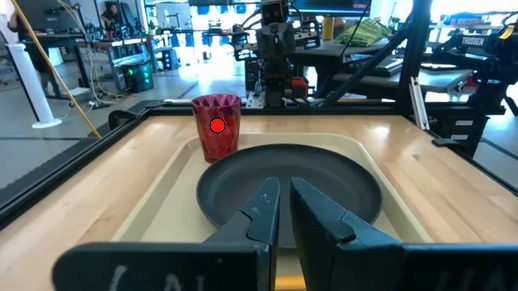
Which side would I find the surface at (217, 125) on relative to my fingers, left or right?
left
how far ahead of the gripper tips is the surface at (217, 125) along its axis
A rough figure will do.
345 millimeters
